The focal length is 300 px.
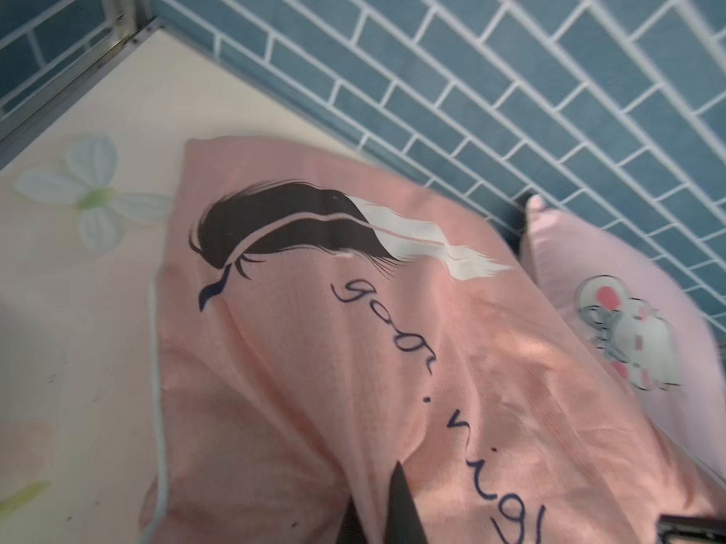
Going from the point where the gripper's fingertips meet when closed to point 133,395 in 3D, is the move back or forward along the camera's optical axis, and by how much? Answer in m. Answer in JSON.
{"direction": "forward", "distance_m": 0.150}

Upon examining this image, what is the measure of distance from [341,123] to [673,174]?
0.454 meters

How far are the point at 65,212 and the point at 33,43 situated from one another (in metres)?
0.162

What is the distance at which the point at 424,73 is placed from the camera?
36.7 centimetres

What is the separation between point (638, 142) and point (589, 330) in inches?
8.96

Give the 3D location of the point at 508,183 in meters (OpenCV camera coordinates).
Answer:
(0.226, -0.127, 0.455)

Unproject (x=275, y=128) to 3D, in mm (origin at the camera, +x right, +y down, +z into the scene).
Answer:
(-113, -178, 416)

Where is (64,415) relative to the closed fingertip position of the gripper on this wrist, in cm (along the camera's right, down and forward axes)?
(-21.3, 4.1, 13.1)

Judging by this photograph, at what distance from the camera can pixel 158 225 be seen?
30.3 cm

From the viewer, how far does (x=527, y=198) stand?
1.533ft

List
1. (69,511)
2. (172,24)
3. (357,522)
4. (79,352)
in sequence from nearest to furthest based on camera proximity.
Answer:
(357,522), (69,511), (79,352), (172,24)

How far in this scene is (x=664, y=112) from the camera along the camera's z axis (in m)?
0.322

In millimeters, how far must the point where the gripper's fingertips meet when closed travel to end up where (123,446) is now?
234

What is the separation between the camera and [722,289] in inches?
20.44

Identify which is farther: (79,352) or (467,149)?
(467,149)

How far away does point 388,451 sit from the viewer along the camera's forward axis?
93 millimetres

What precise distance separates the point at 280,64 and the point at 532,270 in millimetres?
424

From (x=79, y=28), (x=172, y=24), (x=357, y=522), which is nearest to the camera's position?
(x=357, y=522)

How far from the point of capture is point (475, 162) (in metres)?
0.443

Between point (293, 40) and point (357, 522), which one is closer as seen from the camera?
point (357, 522)

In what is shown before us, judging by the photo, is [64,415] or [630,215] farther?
[630,215]

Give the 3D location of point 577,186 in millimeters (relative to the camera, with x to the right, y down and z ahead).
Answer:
(317, -118, 427)

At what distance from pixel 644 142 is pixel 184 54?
22.86 inches

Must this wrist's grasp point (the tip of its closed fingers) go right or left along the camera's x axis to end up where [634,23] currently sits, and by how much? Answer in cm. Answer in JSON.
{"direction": "right", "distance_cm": 24.9}

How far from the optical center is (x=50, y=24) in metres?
0.319

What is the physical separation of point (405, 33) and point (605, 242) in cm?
39.3

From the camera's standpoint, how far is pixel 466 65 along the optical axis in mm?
345
